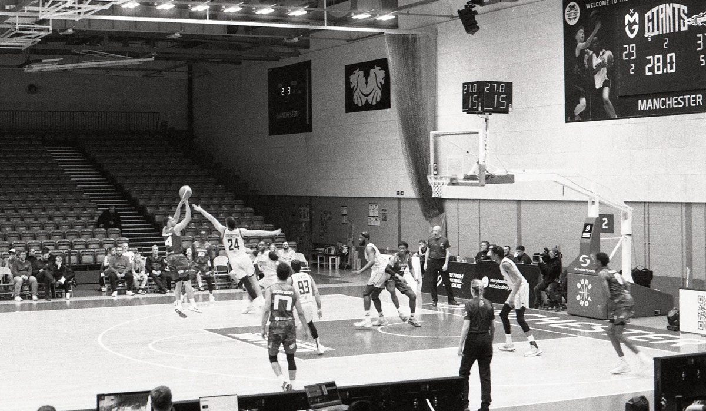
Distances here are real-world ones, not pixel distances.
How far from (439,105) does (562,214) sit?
5819mm

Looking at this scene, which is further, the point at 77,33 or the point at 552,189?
the point at 77,33

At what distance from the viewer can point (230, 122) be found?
36906 mm

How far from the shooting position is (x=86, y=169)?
114 feet

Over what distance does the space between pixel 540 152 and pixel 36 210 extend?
16226 millimetres

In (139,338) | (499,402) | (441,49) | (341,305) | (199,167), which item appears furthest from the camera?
(199,167)

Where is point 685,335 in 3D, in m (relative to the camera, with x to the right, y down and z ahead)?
(6.23, 2.43, 16.17)

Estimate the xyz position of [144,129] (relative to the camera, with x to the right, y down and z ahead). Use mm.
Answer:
(-9254, -3354, 38281)

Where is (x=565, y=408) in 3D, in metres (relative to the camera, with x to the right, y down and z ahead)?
(2.55, 2.43, 10.35)

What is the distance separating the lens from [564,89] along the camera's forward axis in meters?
21.5

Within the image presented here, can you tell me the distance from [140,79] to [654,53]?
2595 cm

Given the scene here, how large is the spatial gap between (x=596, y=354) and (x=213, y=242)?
15.8m

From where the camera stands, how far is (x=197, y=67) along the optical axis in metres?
38.7

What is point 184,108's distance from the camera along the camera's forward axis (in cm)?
3972

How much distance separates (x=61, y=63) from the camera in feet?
114

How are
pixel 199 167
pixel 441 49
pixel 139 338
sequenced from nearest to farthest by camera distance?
pixel 139 338
pixel 441 49
pixel 199 167

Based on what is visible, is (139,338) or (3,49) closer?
(139,338)

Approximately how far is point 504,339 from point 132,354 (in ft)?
21.7

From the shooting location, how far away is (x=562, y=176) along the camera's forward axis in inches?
757

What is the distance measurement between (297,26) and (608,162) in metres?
9.34

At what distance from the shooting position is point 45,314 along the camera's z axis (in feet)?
63.2

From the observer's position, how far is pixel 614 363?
43.9 ft

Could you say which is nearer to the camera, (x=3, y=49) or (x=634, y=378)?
(x=634, y=378)
